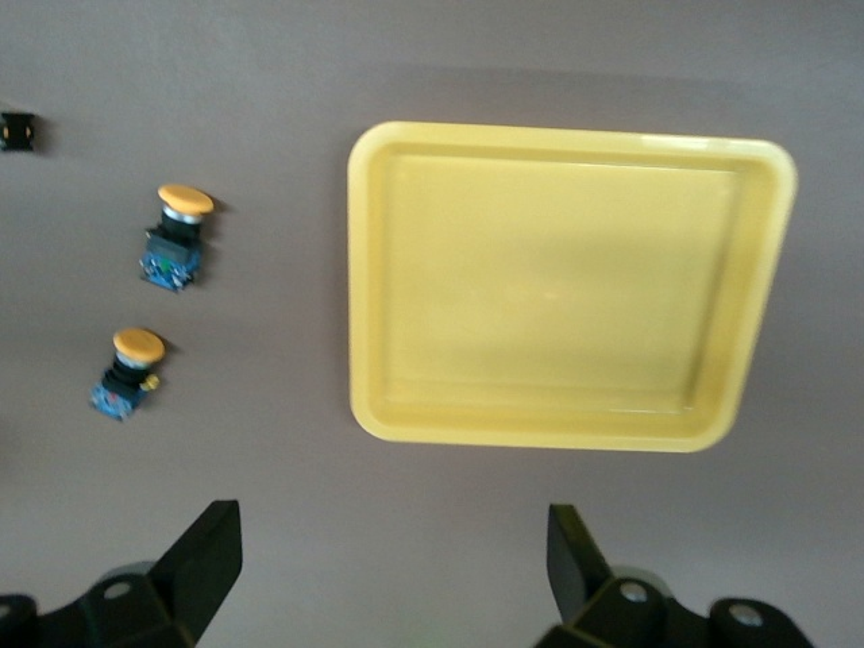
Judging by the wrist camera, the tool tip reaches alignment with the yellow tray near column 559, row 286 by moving up.
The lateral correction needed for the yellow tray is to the right.
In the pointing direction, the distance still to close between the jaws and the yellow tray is 28.6 cm.
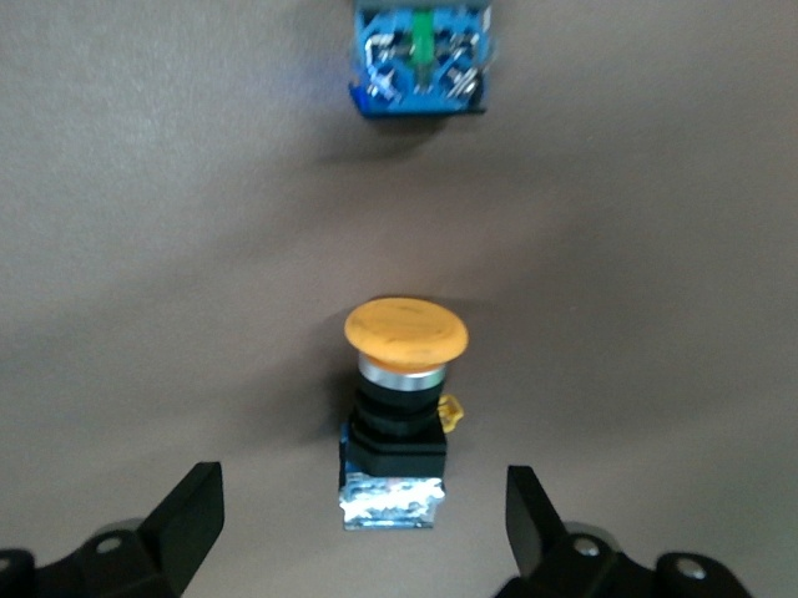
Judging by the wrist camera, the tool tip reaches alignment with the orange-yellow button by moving up.
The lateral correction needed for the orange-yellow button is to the right.
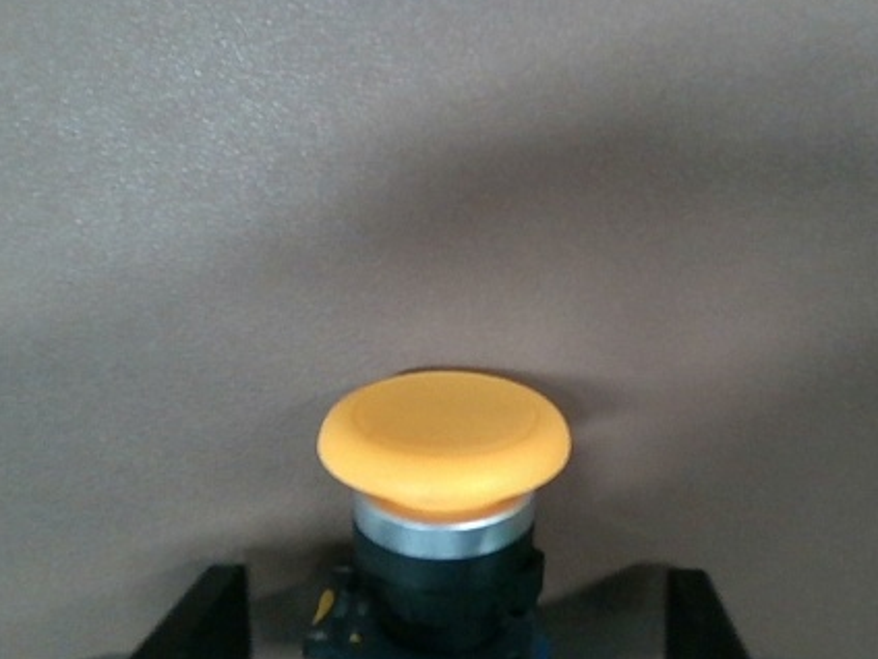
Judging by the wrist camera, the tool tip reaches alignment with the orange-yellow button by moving up.
